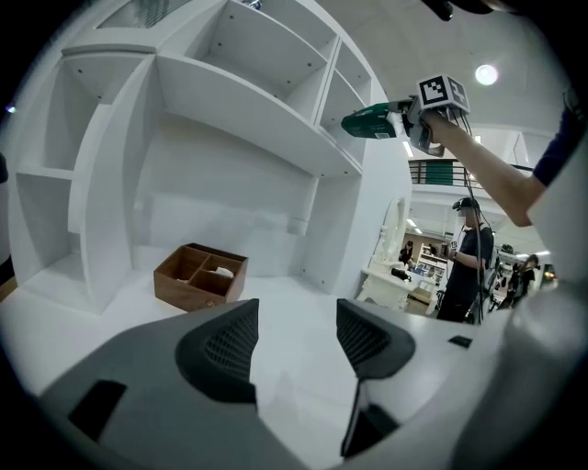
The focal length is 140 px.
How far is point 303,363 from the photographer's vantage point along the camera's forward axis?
0.676 feet

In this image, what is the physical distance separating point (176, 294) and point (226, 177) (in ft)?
1.281

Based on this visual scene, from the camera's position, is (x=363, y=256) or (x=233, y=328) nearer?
(x=233, y=328)

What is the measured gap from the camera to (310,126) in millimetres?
305

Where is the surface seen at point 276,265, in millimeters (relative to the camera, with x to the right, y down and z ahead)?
(-85, 139, 603)

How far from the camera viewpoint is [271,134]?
372 millimetres

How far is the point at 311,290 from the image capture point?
0.545m

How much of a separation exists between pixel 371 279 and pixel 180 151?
1.440 metres

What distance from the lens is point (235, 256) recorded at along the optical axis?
392 millimetres

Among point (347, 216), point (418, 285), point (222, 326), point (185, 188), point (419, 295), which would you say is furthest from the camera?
point (418, 285)

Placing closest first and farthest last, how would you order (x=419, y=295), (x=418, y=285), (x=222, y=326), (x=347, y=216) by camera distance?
(x=222, y=326) < (x=347, y=216) < (x=419, y=295) < (x=418, y=285)

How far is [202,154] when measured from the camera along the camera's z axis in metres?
0.372

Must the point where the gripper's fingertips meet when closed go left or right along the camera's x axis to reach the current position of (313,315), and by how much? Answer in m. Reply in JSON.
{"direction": "right", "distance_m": 0.047}

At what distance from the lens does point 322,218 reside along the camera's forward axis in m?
0.628

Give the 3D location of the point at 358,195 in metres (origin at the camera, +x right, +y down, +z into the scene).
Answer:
(0.248, -0.151, 0.505)

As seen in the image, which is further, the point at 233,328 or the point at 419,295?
the point at 419,295

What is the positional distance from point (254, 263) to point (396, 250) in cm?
179.1

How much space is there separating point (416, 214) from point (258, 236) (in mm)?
5112

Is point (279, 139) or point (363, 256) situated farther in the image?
point (363, 256)

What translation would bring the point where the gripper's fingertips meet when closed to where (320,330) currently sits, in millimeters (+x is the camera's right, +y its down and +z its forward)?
(56, 193, 203)

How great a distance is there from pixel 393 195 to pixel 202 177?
163.6 centimetres

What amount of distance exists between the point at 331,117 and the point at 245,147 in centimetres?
46.2

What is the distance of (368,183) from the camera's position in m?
0.541

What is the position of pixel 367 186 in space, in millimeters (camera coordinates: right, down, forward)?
(312, -206, 540)

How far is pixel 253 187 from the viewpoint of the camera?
19.90 inches

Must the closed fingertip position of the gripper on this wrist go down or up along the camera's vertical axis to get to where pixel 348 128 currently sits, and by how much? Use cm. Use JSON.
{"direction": "up", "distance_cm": 35.4}

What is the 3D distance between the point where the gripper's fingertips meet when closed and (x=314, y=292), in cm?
46.4
